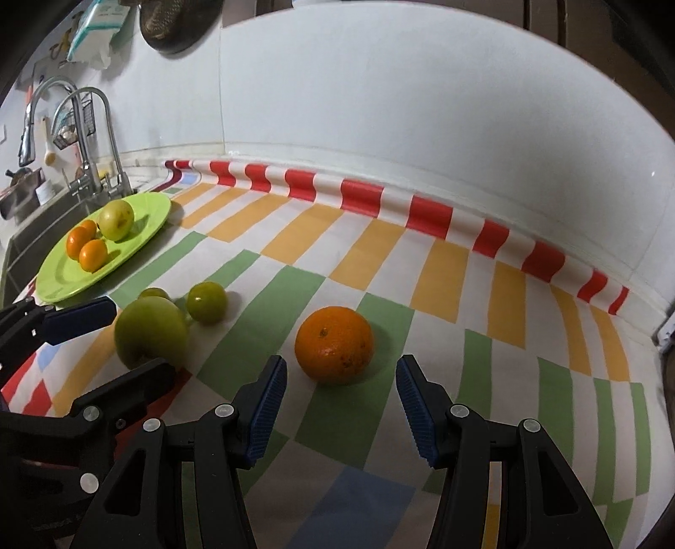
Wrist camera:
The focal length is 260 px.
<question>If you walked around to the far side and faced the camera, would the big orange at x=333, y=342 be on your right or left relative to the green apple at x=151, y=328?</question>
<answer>left</answer>
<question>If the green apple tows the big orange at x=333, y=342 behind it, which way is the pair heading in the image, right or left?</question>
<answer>left</answer>
